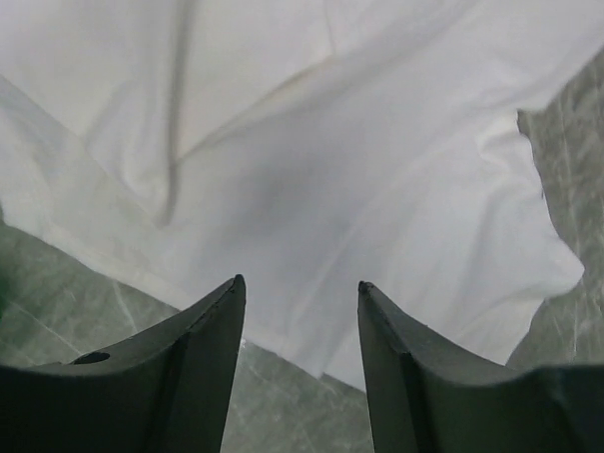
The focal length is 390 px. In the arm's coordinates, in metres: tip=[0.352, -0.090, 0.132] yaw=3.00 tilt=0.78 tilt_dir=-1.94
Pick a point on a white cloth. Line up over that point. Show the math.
White cloth: pixel (309, 147)
Spot straight below the gripper: (270, 246)
Gap right in the picture ≈ 0.027 m
Gap up in the picture ≈ 0.066 m
Picture right, in the arm's axes = (cos(yaw), sin(yaw)) = (cos(3.00), sin(3.00)) = (-0.990, 0.141)
Picture up, in the arm's axes = (-sin(yaw), cos(yaw)) = (-0.141, -0.990)
Move = gap right × picture right + gap up × picture up = 0.027 × (-0.990, 0.141) + 0.066 × (-0.141, -0.990) = (-0.036, -0.062) m
Target = tip + move = (0.352, -0.090) + (-0.036, -0.062) = (0.316, -0.152) m
Length of the move = √((-0.036)² + (-0.062)²) = 0.072 m
Lined up already (within 0.02 m)? 0.072 ≥ 0.02, so no
